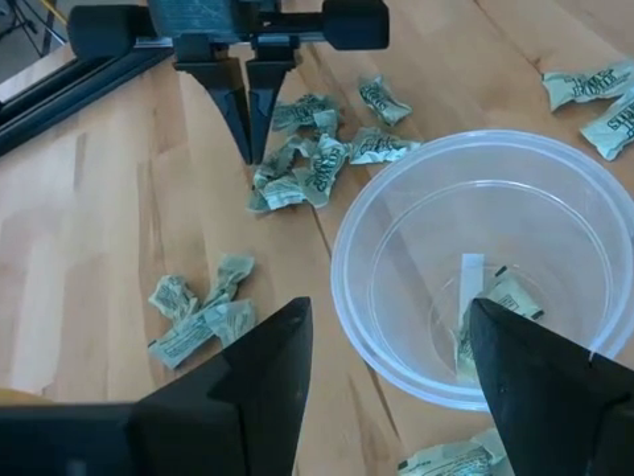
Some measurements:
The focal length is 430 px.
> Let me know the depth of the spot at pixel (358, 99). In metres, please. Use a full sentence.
From the lens, the spot at pixel (358, 99) is about 0.331 metres away.
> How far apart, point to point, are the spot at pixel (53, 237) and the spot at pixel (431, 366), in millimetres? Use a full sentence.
As the crow flies, the spot at pixel (53, 237) to the spot at pixel (431, 366) is 360 millimetres.
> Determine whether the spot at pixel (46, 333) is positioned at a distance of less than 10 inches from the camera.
No.
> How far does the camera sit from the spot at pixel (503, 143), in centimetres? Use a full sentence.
The range from the camera to the spot at pixel (503, 143) is 16.1 centimetres.
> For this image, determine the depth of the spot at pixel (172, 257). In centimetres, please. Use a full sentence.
From the lens, the spot at pixel (172, 257) is about 33.1 centimetres away.
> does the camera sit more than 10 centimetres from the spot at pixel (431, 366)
Yes.
